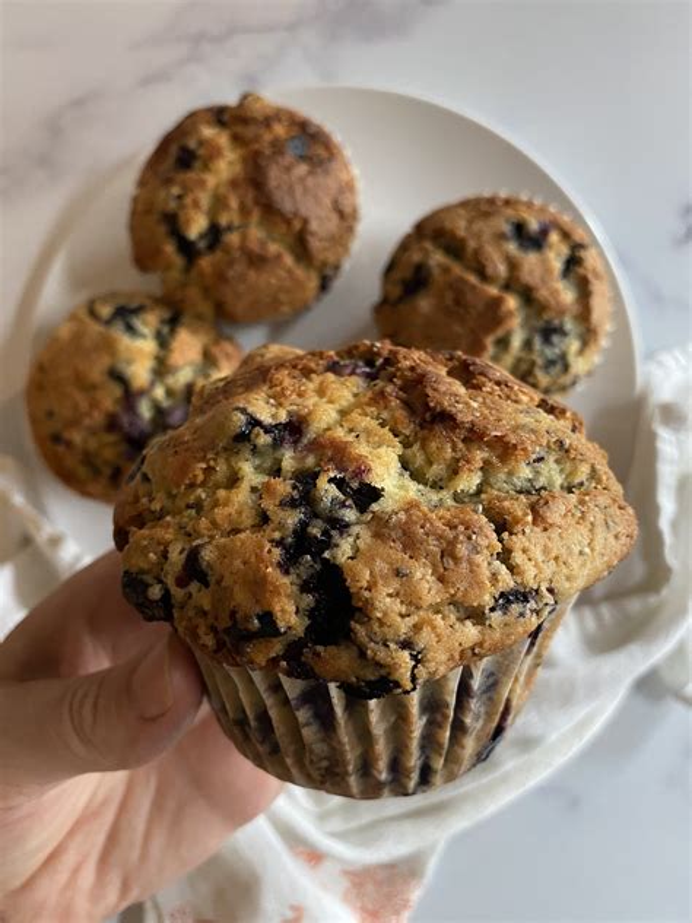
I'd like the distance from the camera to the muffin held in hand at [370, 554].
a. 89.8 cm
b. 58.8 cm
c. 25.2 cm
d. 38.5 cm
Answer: c
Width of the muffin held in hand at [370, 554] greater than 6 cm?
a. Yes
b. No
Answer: a
